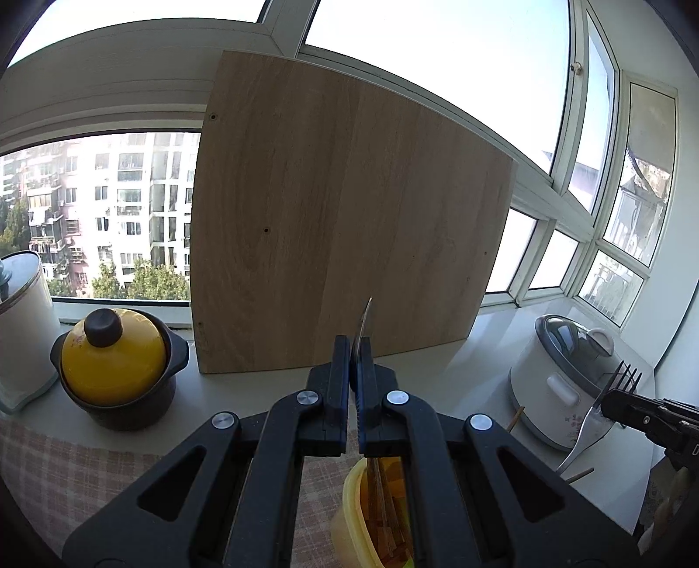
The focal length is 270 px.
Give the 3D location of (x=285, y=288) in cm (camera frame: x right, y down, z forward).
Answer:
(-8.1, 1.4, 33.1)

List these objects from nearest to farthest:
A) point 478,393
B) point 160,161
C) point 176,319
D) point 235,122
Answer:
point 235,122 → point 160,161 → point 176,319 → point 478,393

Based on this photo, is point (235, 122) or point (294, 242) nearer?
point (235, 122)

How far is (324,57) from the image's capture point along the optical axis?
0.957 ft

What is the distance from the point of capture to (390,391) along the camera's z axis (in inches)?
3.33

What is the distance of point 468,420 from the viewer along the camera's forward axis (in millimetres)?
65

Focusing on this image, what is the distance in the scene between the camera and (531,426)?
319 mm

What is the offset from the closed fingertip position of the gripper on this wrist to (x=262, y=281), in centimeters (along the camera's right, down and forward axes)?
(-10.5, -2.9, 18.3)

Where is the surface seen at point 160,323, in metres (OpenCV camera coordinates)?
(-0.239, 0.059, 0.276)

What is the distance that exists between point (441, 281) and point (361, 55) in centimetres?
41.3

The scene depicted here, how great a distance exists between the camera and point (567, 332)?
0.380 metres

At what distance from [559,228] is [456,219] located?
2.554 ft

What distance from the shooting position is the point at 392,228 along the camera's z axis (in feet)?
1.207

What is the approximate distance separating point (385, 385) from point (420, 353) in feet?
1.439

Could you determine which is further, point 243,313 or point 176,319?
point 176,319

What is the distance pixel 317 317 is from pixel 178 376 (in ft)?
0.725

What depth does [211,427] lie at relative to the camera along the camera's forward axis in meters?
0.061

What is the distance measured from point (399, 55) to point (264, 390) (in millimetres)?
583

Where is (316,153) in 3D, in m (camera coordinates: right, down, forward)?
(-0.038, -0.140, 0.283)

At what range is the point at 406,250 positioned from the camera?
0.394 metres

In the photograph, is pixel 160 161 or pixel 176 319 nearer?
pixel 160 161

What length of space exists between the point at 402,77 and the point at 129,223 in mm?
501

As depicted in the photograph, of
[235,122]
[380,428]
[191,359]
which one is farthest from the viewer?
[191,359]

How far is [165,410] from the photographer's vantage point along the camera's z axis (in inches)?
9.47

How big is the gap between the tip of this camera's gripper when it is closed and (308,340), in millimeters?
261

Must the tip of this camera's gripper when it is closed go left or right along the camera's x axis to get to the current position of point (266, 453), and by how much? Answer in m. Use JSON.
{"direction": "left", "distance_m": 0.021}

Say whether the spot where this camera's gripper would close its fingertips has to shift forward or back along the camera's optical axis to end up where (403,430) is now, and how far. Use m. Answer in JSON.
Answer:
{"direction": "back", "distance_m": 0.062}
